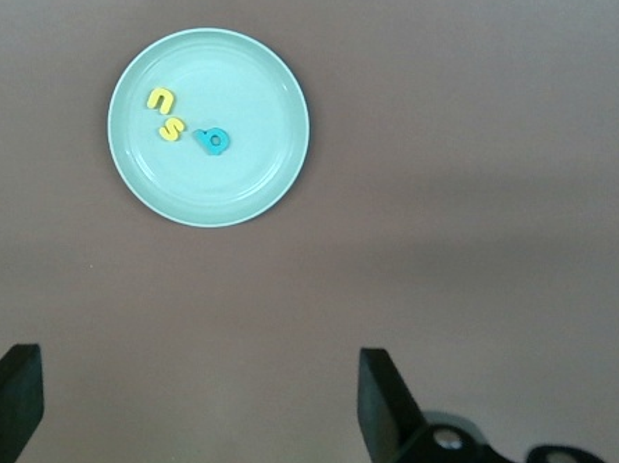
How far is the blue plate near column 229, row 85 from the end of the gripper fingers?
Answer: 399 mm, roughly.
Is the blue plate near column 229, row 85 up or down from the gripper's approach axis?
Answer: It's up in the gripper's frame.
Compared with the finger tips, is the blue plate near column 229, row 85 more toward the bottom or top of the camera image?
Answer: The blue plate near column 229, row 85 is nearer the top of the camera image than the finger tips.
